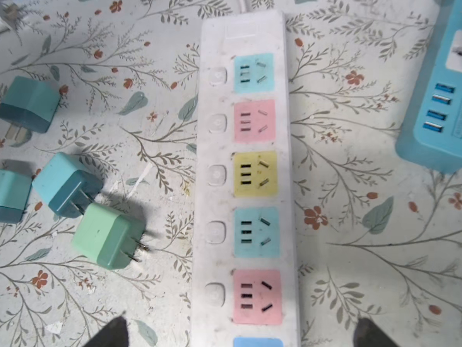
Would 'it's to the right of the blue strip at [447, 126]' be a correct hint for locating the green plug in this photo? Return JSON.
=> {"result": "no"}
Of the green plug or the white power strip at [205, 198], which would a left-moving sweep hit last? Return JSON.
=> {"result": "the green plug"}
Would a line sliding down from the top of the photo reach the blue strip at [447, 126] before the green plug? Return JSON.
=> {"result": "yes"}
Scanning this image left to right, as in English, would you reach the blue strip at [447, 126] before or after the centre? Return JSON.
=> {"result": "after"}
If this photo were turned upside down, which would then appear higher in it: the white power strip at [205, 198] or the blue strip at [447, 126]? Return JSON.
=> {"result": "the white power strip"}
